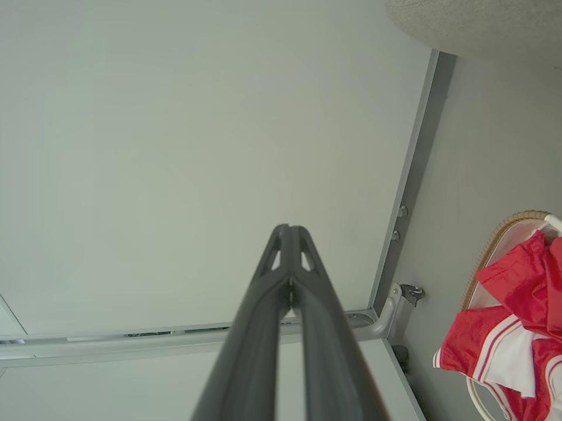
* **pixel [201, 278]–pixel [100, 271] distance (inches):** 11.6
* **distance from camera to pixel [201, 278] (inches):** 35.5
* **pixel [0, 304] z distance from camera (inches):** 31.8
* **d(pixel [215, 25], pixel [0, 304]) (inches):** 38.7
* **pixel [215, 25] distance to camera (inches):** 24.2
